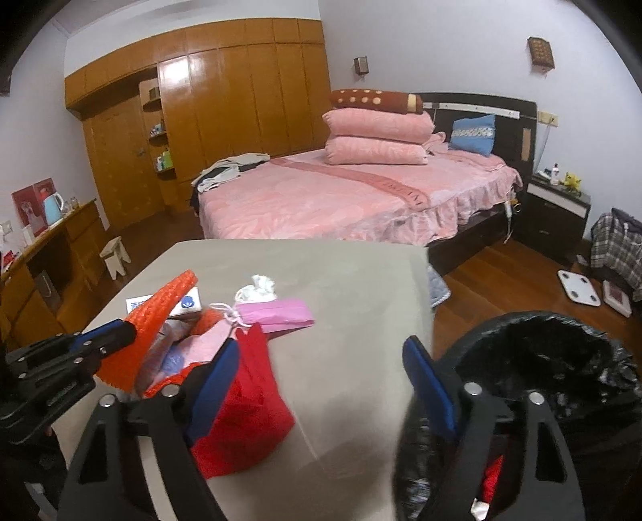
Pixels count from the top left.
Distance to the crumpled tissue @ column 259, row 287 exceeds distance to the red cloth @ column 245, row 421 by how much, in cm? Answer: approximately 14.3 cm
what's the real distance the crumpled tissue @ column 259, row 287 to the red cloth @ column 245, row 421
In cm, please. Answer: approximately 17.6 cm
40 cm — is the pink mask @ column 277, row 313 closer than that to the camera? (Y/N) Answer: Y
Can you tell me whether the surface at column 506, row 192 or the surface at column 266, row 443 is closer to the camera? Answer: the surface at column 266, row 443
Estimate how far the surface at column 340, row 437 lies from the pink mask @ column 277, row 313 in the physical scene. In cm, please. Answer: approximately 15.0 cm
quick check: the surface at column 528, row 271 or the surface at column 380, row 357 closer to cam? Answer: the surface at column 380, row 357
Which is closest to the camera between the surface at column 173, row 209 and the surface at column 340, row 437? Answer: the surface at column 340, row 437
